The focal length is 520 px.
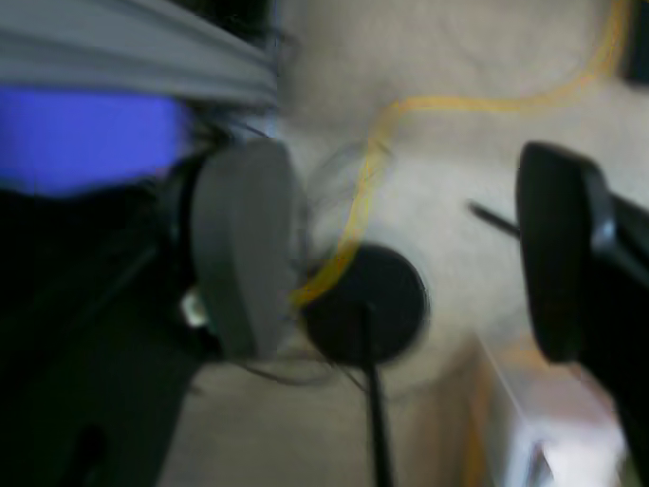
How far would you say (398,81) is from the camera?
31.54 inches

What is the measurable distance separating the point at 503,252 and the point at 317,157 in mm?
354

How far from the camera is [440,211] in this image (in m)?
0.854

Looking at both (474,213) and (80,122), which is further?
(474,213)

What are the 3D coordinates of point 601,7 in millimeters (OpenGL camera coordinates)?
(437, 374, -745)

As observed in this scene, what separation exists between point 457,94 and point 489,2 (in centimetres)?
14.8

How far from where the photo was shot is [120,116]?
24.4cm

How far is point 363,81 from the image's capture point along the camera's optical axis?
0.805 metres

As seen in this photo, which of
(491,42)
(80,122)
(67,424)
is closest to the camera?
(67,424)

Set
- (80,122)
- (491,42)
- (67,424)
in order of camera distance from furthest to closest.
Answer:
(491,42) → (80,122) → (67,424)

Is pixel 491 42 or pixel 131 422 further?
pixel 491 42

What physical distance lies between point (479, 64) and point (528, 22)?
0.099 metres

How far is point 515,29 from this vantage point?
0.764 m

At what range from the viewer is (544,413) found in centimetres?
65.5

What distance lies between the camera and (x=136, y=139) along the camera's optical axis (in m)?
0.253

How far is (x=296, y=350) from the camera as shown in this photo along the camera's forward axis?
36.13 inches

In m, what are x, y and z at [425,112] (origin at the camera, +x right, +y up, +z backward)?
(0.164, 0.211, -0.812)

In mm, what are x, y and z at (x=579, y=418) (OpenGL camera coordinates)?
(330, -227, -648)

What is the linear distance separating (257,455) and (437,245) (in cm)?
49.2

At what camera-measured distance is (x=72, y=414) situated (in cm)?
6.9

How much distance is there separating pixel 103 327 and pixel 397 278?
0.808 meters

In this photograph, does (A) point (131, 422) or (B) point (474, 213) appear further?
(B) point (474, 213)

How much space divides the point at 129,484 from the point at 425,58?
800 millimetres
